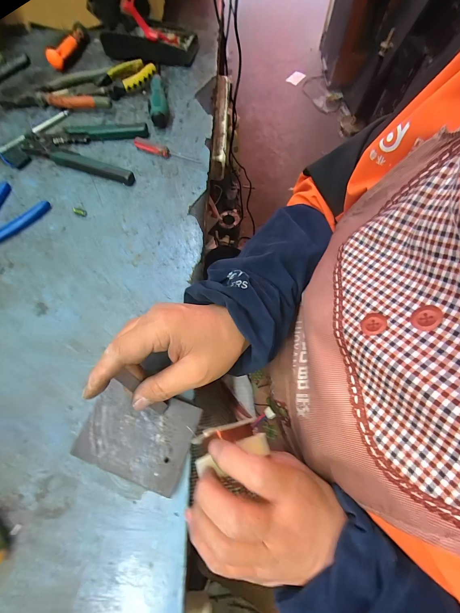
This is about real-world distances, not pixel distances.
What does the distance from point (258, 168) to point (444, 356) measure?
1.561 m

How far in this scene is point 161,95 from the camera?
0.421 metres

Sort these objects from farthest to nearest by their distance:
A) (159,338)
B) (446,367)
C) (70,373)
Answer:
(70,373), (159,338), (446,367)

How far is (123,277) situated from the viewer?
32.6cm

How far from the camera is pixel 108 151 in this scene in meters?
0.407

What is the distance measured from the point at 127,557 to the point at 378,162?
0.412 meters

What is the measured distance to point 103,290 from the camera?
1.050 feet

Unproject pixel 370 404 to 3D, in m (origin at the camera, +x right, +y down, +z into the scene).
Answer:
(0.097, 0.067, 0.180)

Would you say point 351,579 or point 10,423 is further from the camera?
point 10,423

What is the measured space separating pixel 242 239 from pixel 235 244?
5.0 centimetres

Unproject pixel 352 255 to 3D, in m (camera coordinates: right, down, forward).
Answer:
(0.101, -0.042, 0.215)

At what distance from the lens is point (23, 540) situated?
0.771 feet

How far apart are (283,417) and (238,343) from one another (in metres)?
0.120

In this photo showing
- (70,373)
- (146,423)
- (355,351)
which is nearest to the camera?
(355,351)

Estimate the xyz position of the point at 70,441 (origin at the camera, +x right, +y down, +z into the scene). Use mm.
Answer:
(-161, 136, 264)

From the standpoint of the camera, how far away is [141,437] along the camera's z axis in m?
0.252

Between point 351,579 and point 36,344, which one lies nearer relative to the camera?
point 351,579

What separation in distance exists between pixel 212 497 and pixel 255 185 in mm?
1520

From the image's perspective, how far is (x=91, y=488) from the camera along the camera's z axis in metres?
0.248

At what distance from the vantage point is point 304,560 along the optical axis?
19.5 centimetres

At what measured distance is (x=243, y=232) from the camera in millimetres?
1322

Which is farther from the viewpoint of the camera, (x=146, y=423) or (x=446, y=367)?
(x=146, y=423)

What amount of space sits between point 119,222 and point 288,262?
23.7cm
